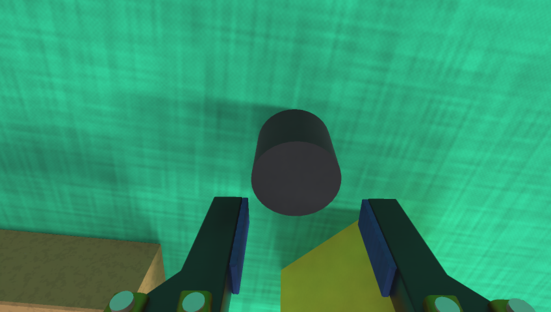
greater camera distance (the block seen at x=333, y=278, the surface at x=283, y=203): block seen at x=333, y=278
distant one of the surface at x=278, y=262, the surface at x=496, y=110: surface at x=278, y=262
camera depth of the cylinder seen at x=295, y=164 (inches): 3
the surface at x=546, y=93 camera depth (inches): 4
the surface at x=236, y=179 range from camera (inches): 4
